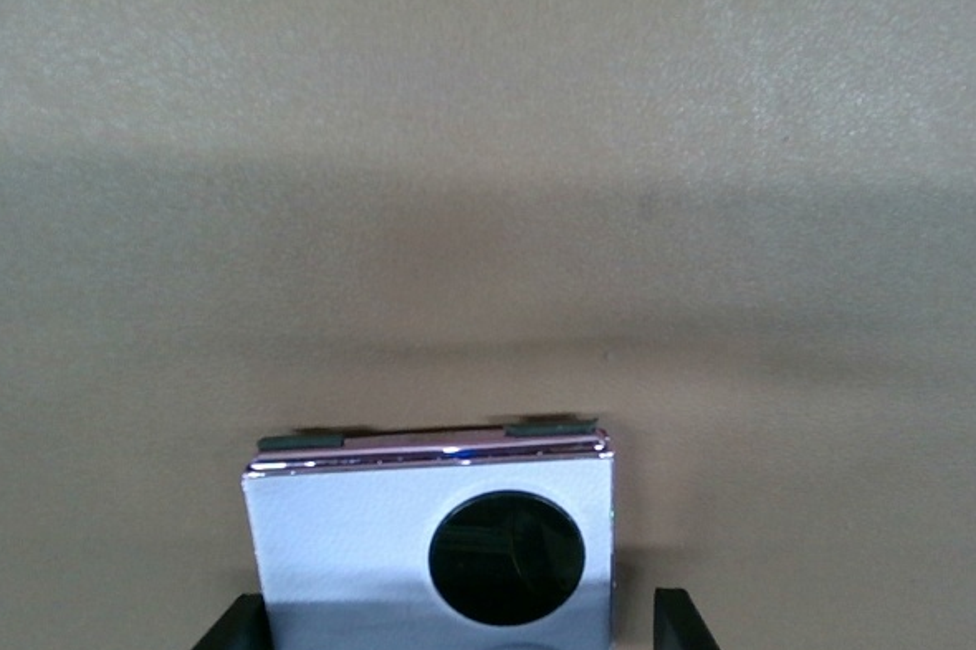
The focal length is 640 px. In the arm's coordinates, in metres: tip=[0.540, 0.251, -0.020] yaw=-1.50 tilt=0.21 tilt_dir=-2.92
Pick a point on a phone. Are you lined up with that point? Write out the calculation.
Phone: at (434, 564)
Spot straight below the gripper: (467, 603)
Error right in the picture ≈ -0.006 m
Error up in the picture ≈ 0.029 m
Picture right, in the arm's axes = (cos(yaw), sin(yaw)) = (cos(-1.50), sin(-1.50)) = (0.071, -0.997)
Picture up, in the arm's axes = (-sin(yaw), cos(yaw)) = (0.997, 0.071)
Move = error right · picture right + error up · picture up = -0.006 · (0.071, -0.997) + 0.029 · (0.997, 0.071) = (0.028, 0.008) m
Goal = tip + move = (0.540, 0.251) + (0.028, 0.008) = (0.568, 0.259) m
Length of the move = √(0.028² + 0.008²) = 0.029 m
Lined up (within 0.02 m)? 0.029 ≥ 0.02, so no
